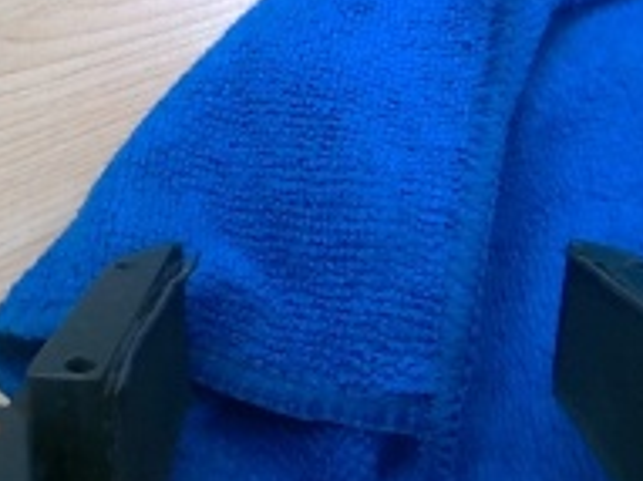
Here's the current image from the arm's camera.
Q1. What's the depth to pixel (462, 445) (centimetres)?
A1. 9.5 centimetres.

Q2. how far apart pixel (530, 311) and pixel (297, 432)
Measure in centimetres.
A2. 4.0 centimetres.

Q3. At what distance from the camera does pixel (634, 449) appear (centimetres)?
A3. 7.9 centimetres.

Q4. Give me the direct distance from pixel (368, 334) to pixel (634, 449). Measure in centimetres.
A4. 3.3 centimetres.

